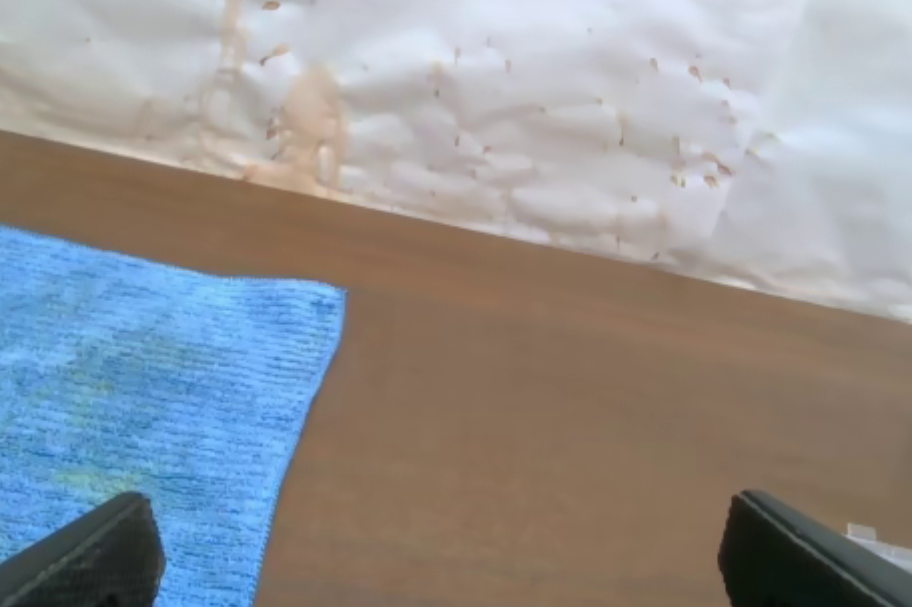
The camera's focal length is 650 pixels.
Robot self-check: advance 130 millimetres in gripper direction; still short of the blue cloth at pixel <41, 373>? True or false?
Answer: True
which way to nudge the arm for the blue cloth at pixel <41, 373>, left or right
Answer: Left
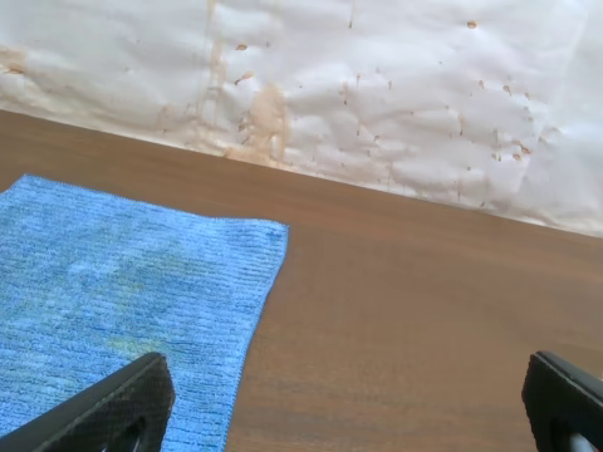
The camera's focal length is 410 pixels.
Robot self-check: advance 500 millimetres in gripper direction; still short of the blue cloth at pixel <97, 278>? True or false?
Answer: False
which way to nudge the arm for the blue cloth at pixel <97, 278>, left or right
Answer: Left
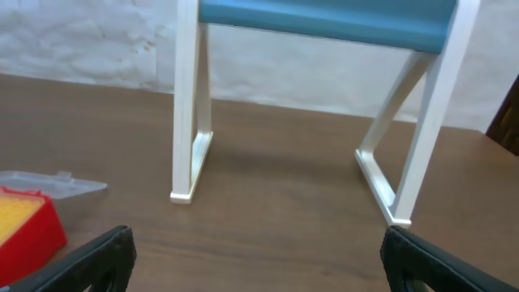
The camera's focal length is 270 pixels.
Robot self-check: advance 120 millimetres in gripper direction; still short of the blue cloth at pixel <401, 23>? True or false?
Answer: True
which way to nudge the arm for the blue cloth at pixel <401, 23>, left or right
Answer: Right
